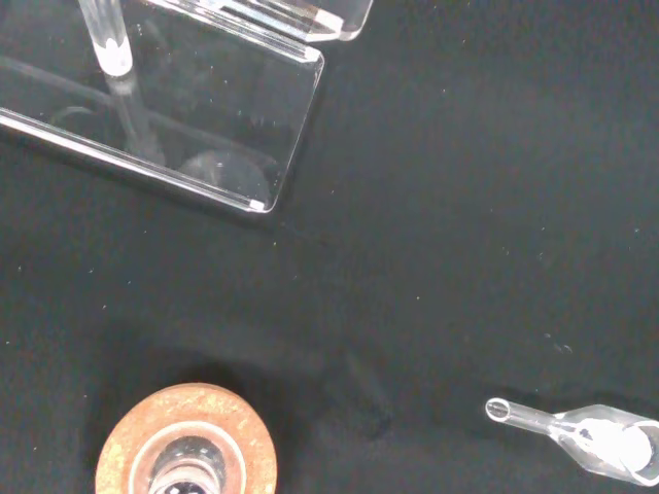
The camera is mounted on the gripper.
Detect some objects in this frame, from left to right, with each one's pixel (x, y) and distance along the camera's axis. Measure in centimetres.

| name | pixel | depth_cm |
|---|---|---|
| clear vial with powder | [104, 21] | 27.5 |
| clear plastic box | [212, 99] | 33.3 |
| round cork ring | [213, 406] | 28.2 |
| clear vial with powder | [607, 440] | 33.5 |

